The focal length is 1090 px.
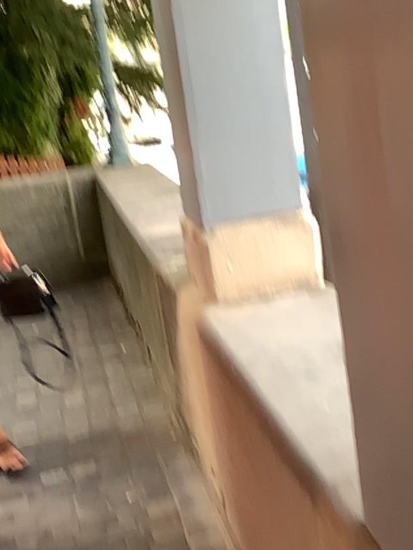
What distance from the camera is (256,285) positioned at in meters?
3.16

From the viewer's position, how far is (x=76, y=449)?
4.23 meters

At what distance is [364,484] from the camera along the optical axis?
1.52 meters

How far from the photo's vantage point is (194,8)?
3.03 metres

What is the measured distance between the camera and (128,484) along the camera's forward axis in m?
3.79

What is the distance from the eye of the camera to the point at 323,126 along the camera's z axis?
1425mm

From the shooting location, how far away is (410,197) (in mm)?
1151

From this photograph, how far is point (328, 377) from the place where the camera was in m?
2.20

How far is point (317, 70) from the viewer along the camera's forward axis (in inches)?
55.5
